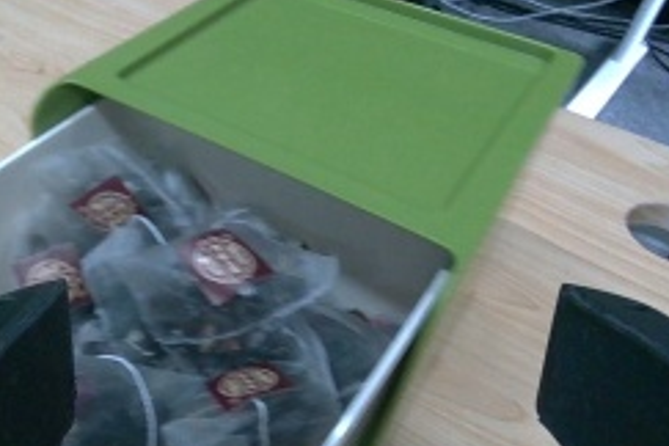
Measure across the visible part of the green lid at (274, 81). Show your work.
Physical size ≈ 13.6 cm
Opposite edges: (136, 38), (523, 159)
Size in pixels = √((523 − 136)² + (159 − 38)²) = 405 px
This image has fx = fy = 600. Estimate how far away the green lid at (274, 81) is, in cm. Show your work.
Distance = focal length × physical size / size in pixels = 600 × 13.6 / 405 = 20.1 cm
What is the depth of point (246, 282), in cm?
15.1
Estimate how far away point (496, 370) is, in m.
0.278
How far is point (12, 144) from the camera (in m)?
0.381
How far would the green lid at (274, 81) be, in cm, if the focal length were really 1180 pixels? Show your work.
Distance = focal length × physical size / size in pixels = 1180 × 13.6 / 405 = 39.6 cm
